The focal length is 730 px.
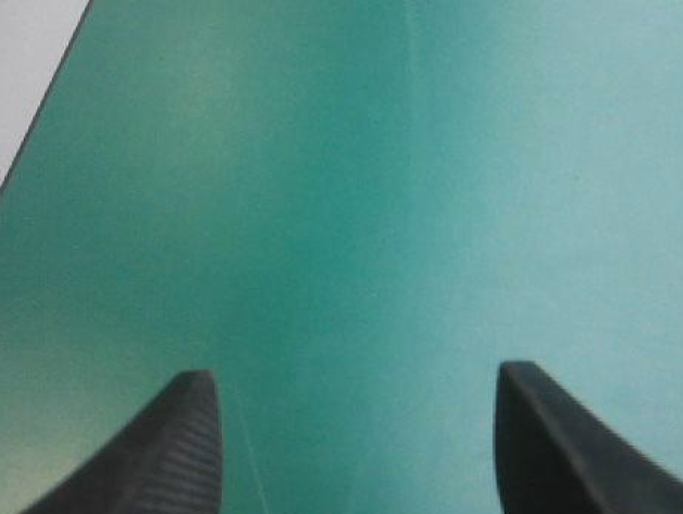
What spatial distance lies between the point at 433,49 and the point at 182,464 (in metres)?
0.325

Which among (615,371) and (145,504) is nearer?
(145,504)

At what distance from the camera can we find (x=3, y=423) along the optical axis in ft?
1.081

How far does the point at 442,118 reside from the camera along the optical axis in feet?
1.224

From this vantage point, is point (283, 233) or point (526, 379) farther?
point (283, 233)

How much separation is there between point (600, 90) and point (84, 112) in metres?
0.265

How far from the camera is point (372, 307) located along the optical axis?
34.3cm

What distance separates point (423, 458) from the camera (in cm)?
32.2

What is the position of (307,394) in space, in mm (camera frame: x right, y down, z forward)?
(-15, 61, 331)

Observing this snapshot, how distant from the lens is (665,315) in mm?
340

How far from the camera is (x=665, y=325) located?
339mm

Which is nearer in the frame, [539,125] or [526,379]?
[526,379]

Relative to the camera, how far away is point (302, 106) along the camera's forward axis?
1.234 ft

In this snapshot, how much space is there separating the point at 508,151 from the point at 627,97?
7.0 centimetres

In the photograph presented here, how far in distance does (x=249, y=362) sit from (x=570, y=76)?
21.9 cm

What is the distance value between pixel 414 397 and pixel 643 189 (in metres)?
0.152

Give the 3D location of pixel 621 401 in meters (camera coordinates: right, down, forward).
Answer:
(0.123, 0.064, 0.329)

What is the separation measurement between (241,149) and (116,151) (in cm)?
6.2

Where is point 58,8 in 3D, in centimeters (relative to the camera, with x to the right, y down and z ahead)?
(-57.4, -50.6, 149.2)

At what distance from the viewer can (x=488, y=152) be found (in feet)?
1.202

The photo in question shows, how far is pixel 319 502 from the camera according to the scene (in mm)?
317
